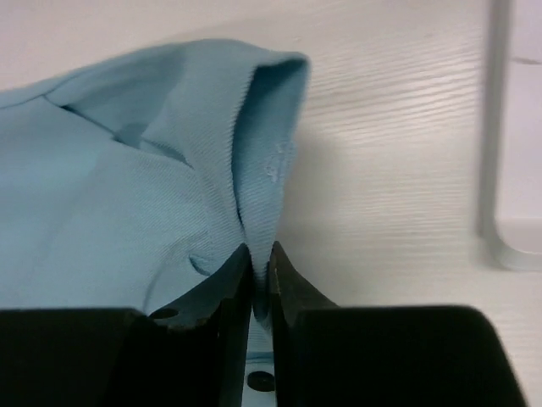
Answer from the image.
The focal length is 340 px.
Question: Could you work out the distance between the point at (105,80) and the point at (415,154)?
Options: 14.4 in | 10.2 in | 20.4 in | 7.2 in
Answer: 7.2 in

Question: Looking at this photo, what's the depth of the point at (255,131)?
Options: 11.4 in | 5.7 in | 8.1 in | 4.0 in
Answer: 5.7 in

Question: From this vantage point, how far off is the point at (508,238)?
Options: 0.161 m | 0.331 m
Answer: 0.161 m

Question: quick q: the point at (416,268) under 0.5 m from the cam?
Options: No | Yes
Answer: Yes

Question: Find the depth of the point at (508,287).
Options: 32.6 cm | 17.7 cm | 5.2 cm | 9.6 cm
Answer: 17.7 cm

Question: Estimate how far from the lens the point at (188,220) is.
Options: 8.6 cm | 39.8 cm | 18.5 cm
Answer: 18.5 cm

